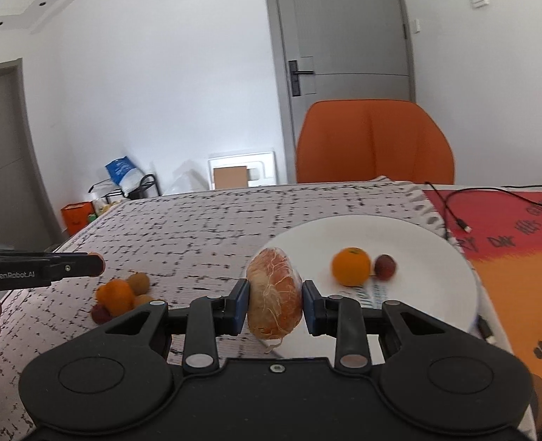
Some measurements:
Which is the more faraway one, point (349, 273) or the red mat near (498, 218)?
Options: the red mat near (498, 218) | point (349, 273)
the red mat near (498, 218)

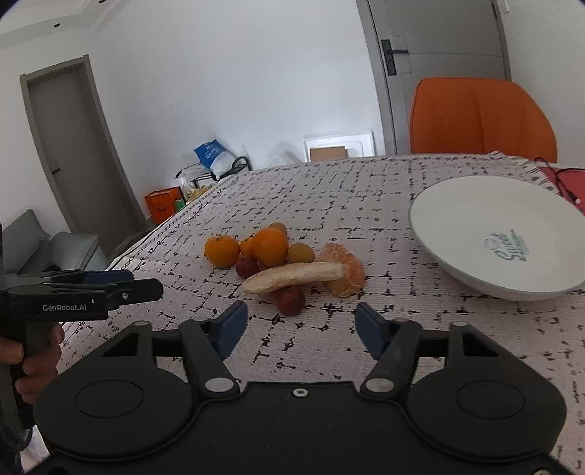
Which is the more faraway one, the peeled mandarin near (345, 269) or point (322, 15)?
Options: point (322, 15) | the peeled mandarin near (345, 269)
point (322, 15)

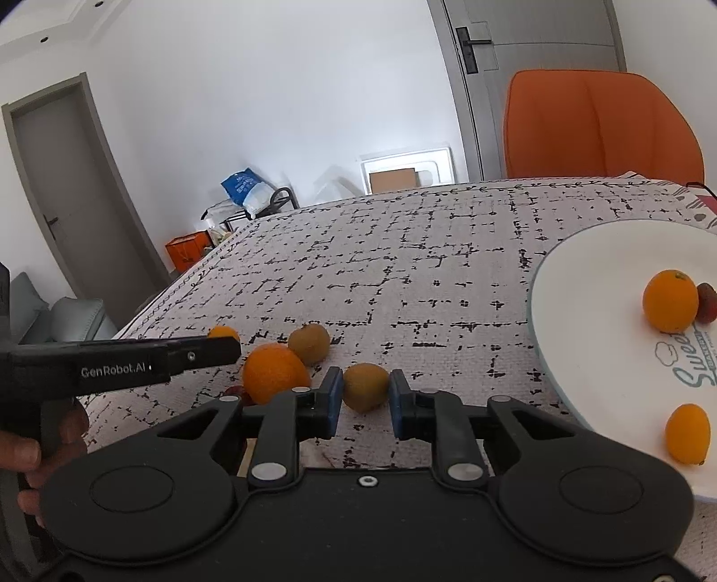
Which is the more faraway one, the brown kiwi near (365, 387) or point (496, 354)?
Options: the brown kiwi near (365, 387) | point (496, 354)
point (496, 354)

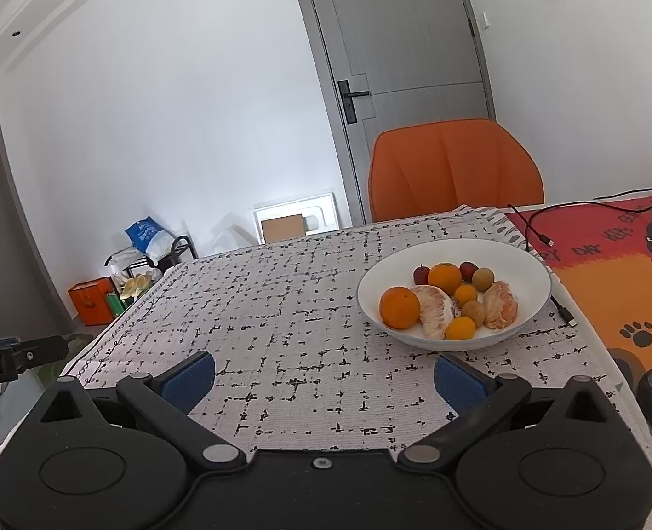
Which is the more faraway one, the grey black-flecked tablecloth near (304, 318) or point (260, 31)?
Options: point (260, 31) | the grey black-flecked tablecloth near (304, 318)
point (260, 31)

